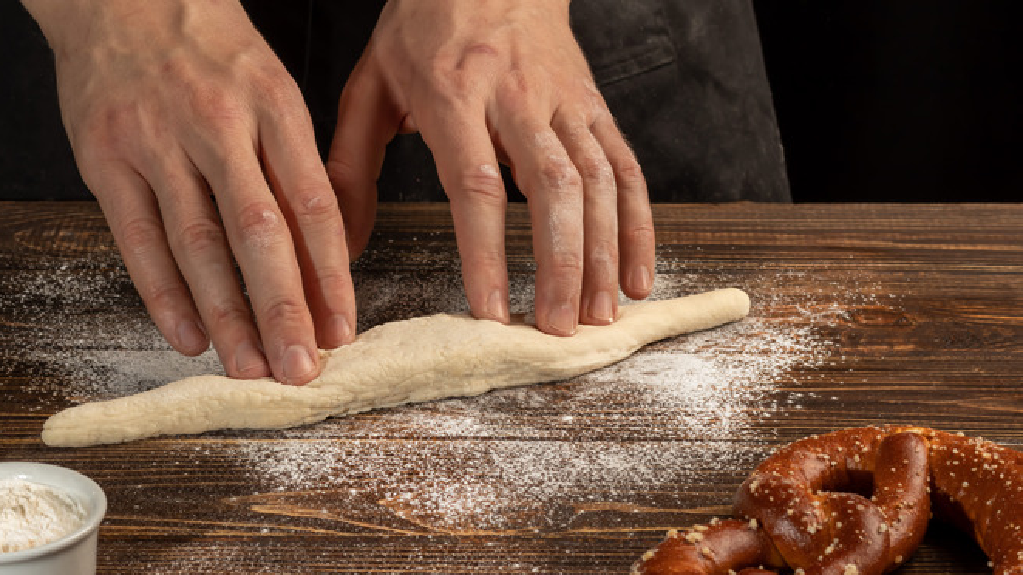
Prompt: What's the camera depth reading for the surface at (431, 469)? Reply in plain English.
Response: Seen from the camera, the surface at (431, 469) lies at a depth of 0.816 m.

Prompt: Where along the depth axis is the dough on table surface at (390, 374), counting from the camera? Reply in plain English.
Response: By my estimate, the dough on table surface at (390, 374) is 0.859 m from the camera.

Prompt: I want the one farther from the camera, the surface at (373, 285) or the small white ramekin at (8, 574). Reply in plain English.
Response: Of the surface at (373, 285) and the small white ramekin at (8, 574), the camera is farther from the surface at (373, 285).

